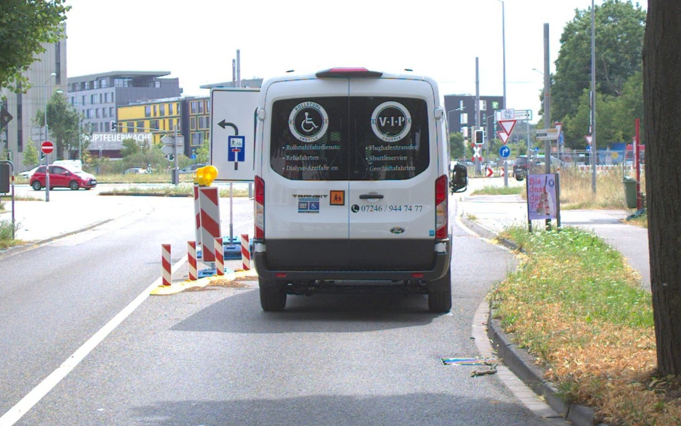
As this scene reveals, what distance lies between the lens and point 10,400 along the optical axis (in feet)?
33.8

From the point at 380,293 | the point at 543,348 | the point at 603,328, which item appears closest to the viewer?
the point at 543,348

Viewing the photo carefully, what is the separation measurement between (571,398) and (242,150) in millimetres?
17841

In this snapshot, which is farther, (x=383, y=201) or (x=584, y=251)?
(x=584, y=251)

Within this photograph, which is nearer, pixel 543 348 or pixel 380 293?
pixel 543 348

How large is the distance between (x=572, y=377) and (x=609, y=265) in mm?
10745

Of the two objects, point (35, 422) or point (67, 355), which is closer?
point (35, 422)

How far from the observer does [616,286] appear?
18.0 meters

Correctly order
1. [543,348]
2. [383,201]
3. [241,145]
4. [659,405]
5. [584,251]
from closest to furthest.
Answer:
[659,405]
[543,348]
[383,201]
[584,251]
[241,145]

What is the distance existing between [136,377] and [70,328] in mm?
3838

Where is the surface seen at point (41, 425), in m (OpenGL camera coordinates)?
(-1.74, -1.23, -9.28)

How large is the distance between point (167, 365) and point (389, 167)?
3902mm

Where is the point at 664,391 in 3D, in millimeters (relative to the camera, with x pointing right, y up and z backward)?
(1897, -1035, -9368)

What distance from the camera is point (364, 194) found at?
15.3m

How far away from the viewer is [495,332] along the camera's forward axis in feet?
49.5

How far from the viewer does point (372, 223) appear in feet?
50.1

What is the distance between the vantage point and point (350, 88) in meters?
15.4

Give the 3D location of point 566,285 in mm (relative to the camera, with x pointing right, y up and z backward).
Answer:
(2577, -825, -18221)

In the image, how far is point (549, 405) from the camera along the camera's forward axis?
1053 centimetres

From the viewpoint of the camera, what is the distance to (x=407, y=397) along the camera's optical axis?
35.0 ft

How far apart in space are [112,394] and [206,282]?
380 inches

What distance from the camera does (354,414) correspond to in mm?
9837

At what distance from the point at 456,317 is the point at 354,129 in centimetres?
232
